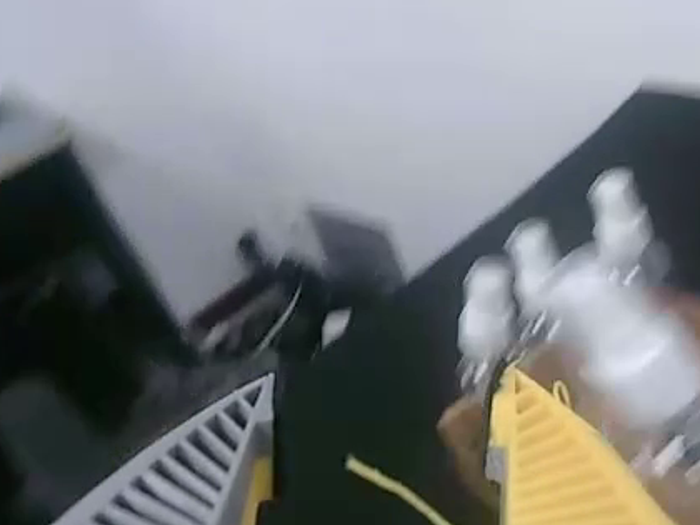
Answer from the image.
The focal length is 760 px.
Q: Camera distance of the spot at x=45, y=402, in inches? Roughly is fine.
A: About 31 inches
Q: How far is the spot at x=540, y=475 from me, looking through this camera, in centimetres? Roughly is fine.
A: About 10 centimetres
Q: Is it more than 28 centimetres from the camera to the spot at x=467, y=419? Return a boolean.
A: True
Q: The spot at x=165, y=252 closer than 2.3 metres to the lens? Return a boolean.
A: True
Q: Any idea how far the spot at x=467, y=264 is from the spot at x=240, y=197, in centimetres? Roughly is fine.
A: About 97 centimetres
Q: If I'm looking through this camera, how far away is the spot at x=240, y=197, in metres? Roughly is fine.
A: About 1.51 metres
